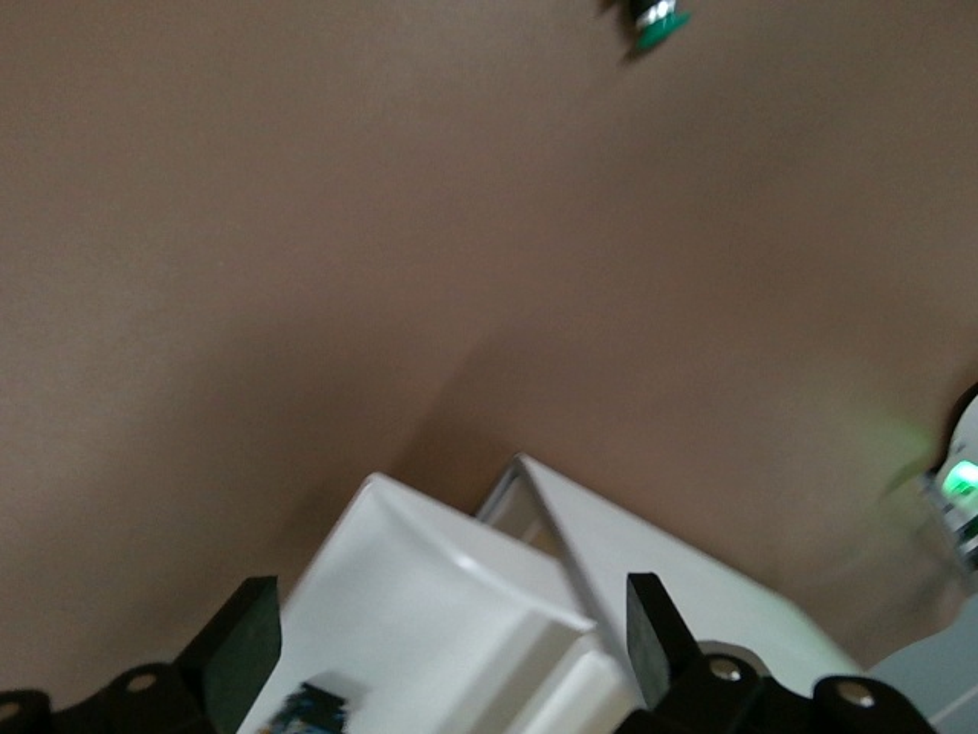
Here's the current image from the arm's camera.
Give the distance from the end effector fingertips to the drawer at column 442, row 587.
A: 8 inches
B: 4 inches
Answer: A
